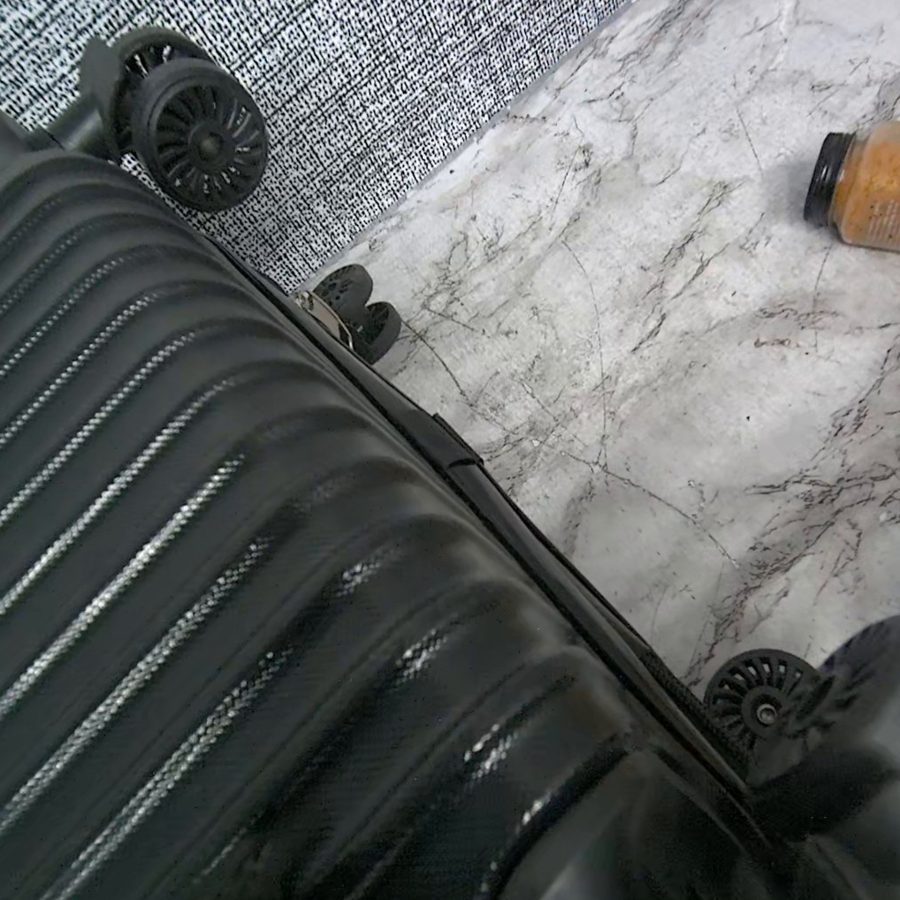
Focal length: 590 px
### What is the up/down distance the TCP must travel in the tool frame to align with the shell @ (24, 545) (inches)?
For the arm to point straight at the shell @ (24, 545), its up/down shift in the gripper's own frame is 1.1 in up.

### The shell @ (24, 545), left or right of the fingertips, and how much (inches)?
The side-to-side move that centers the gripper on the shell @ (24, 545) is 4.2 in to the left.

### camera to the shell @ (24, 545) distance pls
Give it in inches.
The camera sees the shell @ (24, 545) at a depth of 5.0 in.

